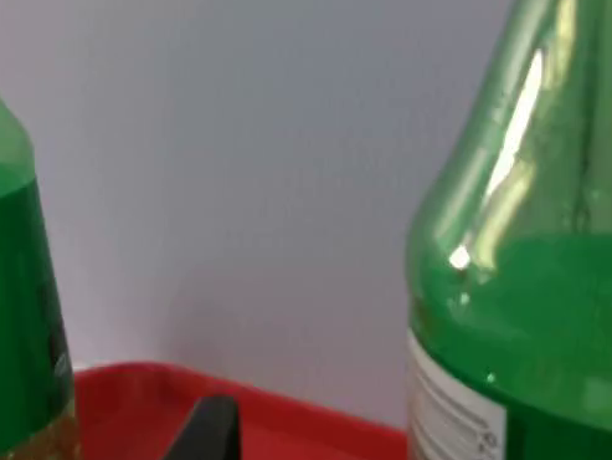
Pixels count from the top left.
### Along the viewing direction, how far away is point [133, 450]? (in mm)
342 millimeters.

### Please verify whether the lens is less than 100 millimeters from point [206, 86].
No.

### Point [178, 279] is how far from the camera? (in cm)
35.3 centimeters.

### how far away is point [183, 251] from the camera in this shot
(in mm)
345 millimeters.

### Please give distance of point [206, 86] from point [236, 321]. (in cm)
10.7 centimeters.

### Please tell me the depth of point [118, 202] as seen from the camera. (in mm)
354 millimeters.

